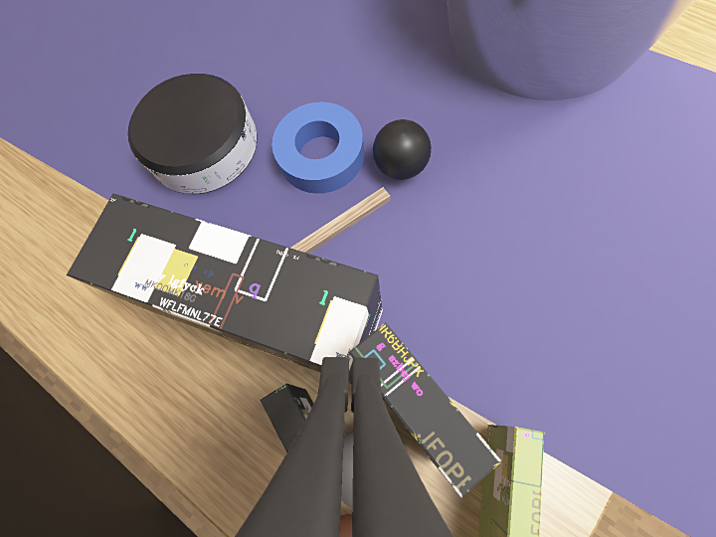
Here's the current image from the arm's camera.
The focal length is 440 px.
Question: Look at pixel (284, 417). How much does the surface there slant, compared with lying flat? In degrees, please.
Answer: Approx. 0 degrees.

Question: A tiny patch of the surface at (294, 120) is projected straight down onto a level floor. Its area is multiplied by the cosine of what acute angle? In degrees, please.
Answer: Approx. 0 degrees.

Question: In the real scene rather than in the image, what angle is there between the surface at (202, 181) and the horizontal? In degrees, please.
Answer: Approx. 90 degrees.

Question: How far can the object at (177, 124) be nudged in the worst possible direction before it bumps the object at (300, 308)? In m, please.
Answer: Approx. 0.038 metres.

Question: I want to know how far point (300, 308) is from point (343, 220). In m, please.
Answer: Approx. 0.106 metres.

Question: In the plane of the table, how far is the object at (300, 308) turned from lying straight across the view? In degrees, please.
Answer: Approx. 19 degrees.

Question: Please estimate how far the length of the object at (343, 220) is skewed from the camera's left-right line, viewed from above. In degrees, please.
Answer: Approx. 34 degrees.

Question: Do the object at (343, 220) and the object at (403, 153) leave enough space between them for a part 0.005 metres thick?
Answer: Yep.

